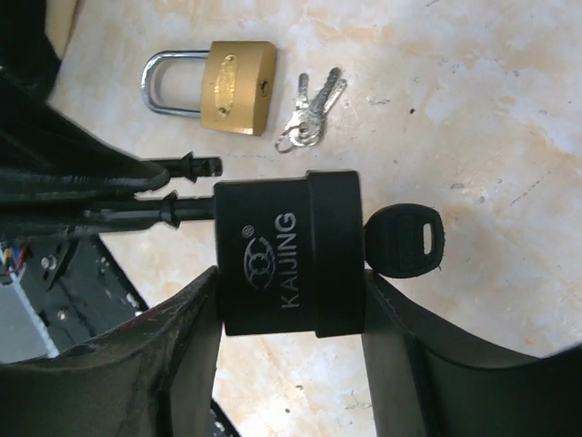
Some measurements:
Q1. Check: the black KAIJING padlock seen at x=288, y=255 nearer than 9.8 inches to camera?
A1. yes

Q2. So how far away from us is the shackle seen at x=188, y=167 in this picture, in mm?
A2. approx. 157 millimeters

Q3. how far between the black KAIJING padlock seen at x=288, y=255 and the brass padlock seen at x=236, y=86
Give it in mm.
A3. approx. 155 millimeters

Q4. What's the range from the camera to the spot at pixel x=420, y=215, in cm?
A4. approx. 13 centimeters

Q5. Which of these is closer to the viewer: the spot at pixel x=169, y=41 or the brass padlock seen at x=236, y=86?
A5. the brass padlock seen at x=236, y=86

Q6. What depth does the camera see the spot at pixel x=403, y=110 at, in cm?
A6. approx. 21 centimeters

